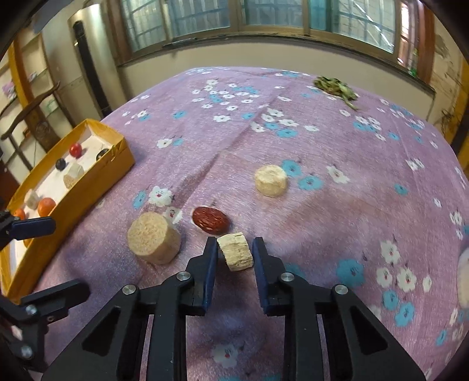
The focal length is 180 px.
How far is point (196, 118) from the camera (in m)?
0.263
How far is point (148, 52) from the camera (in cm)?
115.3
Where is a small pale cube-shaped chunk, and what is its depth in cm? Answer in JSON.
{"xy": [236, 254], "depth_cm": 10.9}
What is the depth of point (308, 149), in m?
0.191
